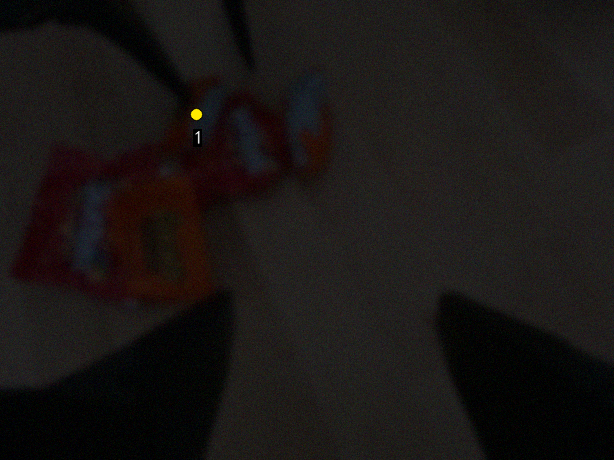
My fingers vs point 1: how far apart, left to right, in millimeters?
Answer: Left: 75 millimetres.
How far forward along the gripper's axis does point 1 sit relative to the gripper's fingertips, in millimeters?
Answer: Approximately 164 millimetres.
